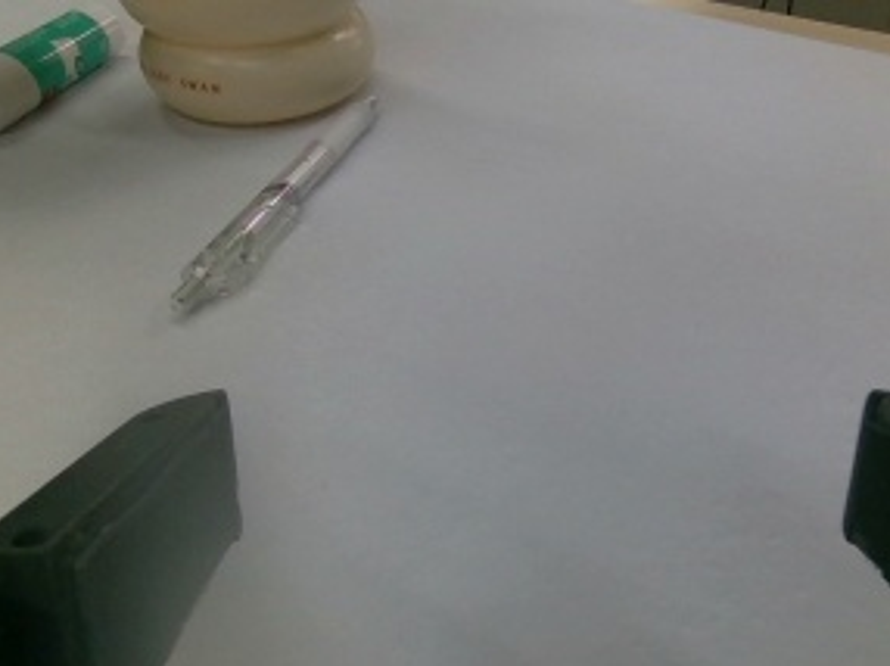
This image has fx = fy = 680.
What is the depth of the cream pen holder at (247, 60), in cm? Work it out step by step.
Physical size ≈ 9.4 cm
Edges: (141, 62), (371, 62)
Size in pixels = 371 - 141 = 230 px
Depth = focal length * physical size / size in pixels = 680 * 9.4 / 230 = 27.8 cm
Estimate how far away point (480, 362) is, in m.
0.18
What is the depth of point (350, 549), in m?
0.14
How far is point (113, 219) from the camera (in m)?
0.24
